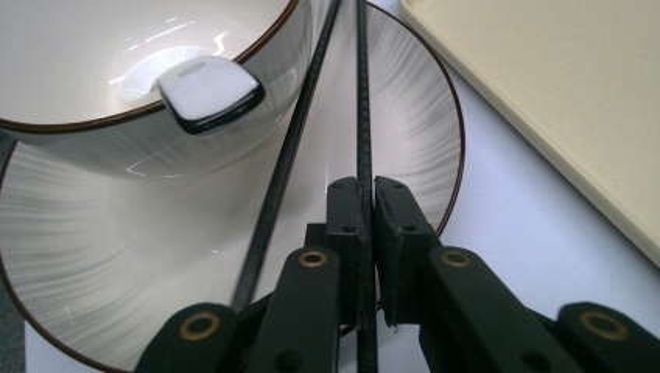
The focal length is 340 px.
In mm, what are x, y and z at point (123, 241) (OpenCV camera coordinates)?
(-87, 23, 141)

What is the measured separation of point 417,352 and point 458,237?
47mm

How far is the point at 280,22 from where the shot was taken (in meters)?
0.095

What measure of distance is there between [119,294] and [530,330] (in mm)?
136

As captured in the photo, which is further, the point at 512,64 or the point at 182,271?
the point at 512,64

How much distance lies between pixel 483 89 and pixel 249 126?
115 millimetres

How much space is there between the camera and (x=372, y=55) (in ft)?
0.546

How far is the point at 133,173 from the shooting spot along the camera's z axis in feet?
0.356

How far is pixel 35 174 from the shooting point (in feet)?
0.453

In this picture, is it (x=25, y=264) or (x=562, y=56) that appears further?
(x=562, y=56)

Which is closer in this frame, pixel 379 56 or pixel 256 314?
pixel 256 314

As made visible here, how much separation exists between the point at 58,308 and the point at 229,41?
12.6 centimetres

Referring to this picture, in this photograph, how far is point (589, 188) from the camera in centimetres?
13.1

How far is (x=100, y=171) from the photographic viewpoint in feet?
0.352

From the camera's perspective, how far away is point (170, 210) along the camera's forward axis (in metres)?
0.148

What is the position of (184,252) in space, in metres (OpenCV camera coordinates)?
(-0.060, 0.027, 0.139)

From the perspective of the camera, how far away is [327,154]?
15.4cm

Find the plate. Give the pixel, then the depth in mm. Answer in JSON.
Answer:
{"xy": [140, 249], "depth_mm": 140}
